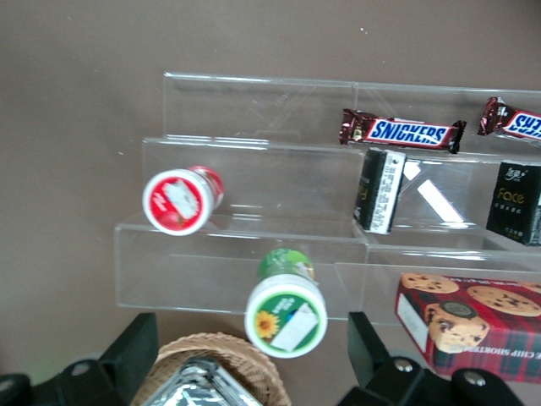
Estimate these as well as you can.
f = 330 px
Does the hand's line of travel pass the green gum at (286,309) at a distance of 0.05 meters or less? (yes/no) yes
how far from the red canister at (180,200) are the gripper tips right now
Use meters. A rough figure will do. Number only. 0.14
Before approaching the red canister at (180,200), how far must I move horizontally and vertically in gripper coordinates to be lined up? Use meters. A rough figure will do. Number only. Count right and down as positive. -0.07, -0.04
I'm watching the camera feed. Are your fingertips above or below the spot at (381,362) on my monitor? above
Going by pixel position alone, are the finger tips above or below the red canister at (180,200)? below
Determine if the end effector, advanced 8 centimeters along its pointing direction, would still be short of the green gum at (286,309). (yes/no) no
